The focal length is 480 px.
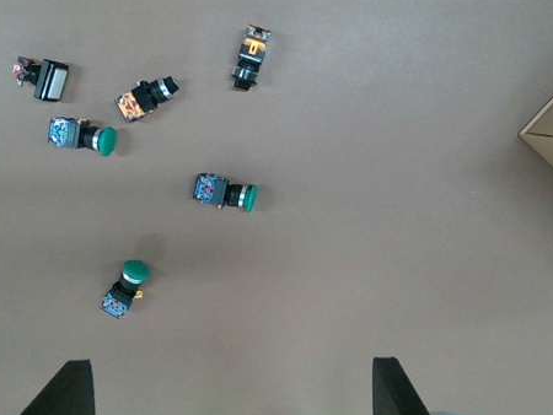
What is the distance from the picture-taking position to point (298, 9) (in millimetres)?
587

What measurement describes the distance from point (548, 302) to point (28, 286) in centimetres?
73.8

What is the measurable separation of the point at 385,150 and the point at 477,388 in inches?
14.98

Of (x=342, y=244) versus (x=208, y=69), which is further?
(x=342, y=244)

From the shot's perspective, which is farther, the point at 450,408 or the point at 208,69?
the point at 450,408

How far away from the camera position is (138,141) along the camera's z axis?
62.7cm

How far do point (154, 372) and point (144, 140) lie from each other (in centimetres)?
34.4

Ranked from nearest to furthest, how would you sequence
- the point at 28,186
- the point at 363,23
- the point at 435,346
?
the point at 363,23 → the point at 28,186 → the point at 435,346

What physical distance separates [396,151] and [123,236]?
389 millimetres

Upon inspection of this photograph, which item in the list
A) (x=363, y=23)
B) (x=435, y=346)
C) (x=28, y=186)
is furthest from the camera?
(x=435, y=346)

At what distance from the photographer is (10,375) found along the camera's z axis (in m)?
0.710

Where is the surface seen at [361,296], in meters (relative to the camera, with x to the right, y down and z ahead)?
(0.119, 0.125, 0.675)

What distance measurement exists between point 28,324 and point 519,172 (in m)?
0.721

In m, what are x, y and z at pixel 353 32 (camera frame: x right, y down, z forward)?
(0.096, -0.221, 0.593)

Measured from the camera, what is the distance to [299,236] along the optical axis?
65.6cm

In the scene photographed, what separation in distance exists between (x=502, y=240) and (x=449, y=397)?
0.247m

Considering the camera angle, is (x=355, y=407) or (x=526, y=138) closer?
(x=526, y=138)

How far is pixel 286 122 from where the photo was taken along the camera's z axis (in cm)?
62.0

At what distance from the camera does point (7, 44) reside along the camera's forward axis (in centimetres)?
59.9

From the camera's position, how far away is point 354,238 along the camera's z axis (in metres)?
0.656

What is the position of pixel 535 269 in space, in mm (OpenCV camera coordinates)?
(357, 85, 664)

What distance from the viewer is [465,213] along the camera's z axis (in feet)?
2.120

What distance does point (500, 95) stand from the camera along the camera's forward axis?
610mm
